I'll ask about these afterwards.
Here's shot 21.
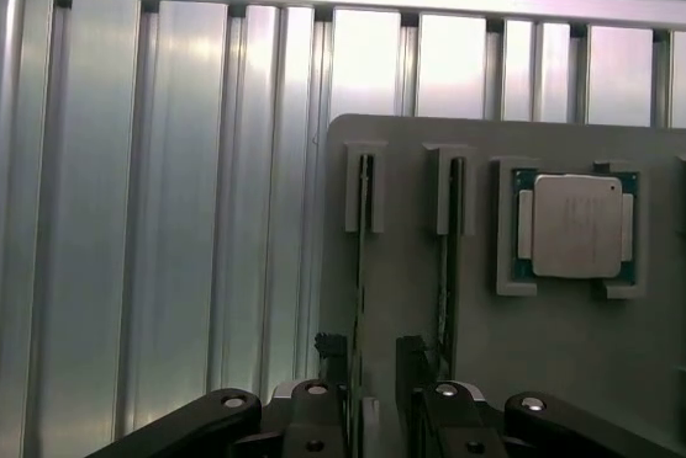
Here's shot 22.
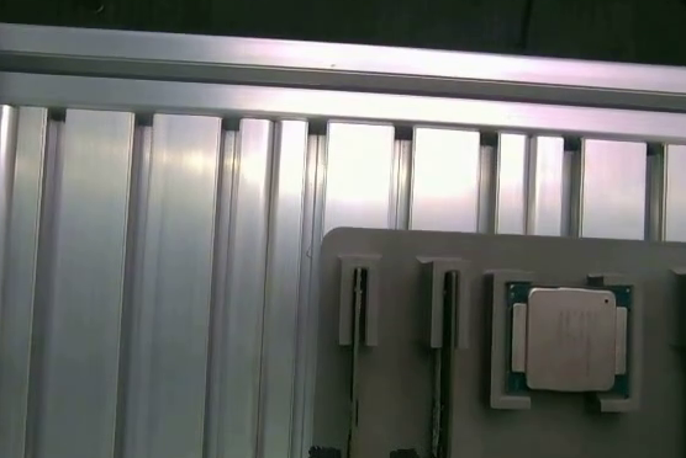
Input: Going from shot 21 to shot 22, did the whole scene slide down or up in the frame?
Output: Down
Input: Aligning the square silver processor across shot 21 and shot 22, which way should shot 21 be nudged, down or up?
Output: Down
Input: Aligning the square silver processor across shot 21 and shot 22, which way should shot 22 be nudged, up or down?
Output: Up
